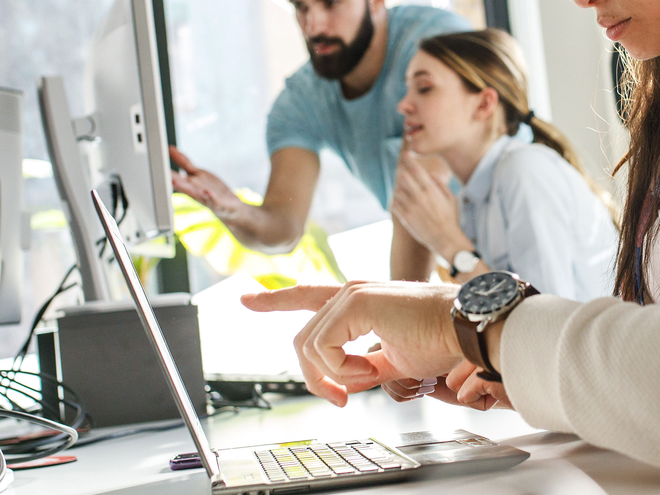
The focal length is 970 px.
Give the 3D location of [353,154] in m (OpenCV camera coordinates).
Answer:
(0.09, -0.33, 3.41)

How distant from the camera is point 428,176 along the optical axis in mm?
2781

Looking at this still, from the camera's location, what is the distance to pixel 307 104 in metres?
3.41

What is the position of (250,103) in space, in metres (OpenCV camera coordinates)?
(-0.27, -0.50, 3.43)

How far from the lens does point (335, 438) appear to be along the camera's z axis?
105 cm

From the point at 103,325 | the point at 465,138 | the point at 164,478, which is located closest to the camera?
the point at 164,478

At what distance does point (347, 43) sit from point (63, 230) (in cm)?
114

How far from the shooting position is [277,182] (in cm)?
338

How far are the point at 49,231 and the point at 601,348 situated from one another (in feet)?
9.92

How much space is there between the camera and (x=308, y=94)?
134 inches

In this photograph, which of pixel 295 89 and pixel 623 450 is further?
pixel 295 89

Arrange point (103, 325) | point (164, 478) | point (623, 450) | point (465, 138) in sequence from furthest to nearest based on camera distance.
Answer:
point (465, 138)
point (103, 325)
point (164, 478)
point (623, 450)

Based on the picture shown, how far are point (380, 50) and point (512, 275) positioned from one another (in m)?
2.79

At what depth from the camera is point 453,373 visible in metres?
0.94

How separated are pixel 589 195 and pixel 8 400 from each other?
5.39ft

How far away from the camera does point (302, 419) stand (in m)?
1.46

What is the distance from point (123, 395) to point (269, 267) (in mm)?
1838

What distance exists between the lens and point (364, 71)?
3.38 m

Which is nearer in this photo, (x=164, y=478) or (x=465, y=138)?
(x=164, y=478)

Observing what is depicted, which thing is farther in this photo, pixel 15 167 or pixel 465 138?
pixel 465 138

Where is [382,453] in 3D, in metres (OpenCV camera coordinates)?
(0.05, 0.17, 0.82)

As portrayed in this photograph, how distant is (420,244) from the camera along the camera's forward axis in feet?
10.1

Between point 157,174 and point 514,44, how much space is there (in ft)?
5.40
